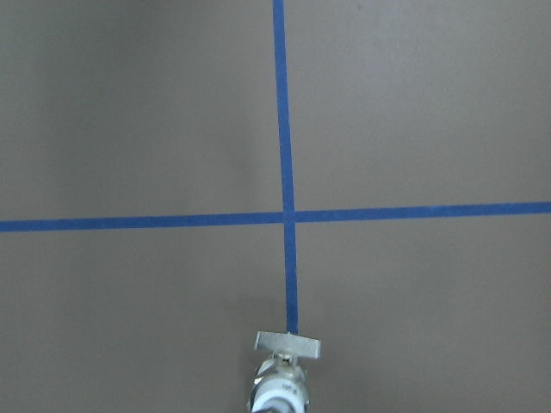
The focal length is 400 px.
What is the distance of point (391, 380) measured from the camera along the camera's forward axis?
337 millimetres

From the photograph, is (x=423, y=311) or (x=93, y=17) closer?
(x=423, y=311)

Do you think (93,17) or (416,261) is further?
(93,17)

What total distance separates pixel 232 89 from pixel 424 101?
0.566 ft

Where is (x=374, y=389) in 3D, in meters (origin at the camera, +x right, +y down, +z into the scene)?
(0.084, 0.157, 0.337)

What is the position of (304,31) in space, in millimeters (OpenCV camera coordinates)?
(26, -158, 360)

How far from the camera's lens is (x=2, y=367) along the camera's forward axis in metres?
0.35

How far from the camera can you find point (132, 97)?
36.1 centimetres

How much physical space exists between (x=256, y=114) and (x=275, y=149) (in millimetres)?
36

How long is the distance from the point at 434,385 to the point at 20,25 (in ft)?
1.62

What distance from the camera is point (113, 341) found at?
347mm

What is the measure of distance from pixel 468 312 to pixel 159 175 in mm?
294

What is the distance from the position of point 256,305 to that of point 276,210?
8.5 cm

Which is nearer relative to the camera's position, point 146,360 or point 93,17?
point 146,360

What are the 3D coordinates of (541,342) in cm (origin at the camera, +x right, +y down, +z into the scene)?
(22.6, 11.7, 33.5)

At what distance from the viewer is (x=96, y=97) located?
0.36 m

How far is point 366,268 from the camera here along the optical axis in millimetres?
344

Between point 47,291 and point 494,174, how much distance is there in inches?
16.01

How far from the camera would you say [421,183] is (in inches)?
13.69

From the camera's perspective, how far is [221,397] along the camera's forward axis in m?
0.34

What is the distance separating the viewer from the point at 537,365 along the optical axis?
0.33m
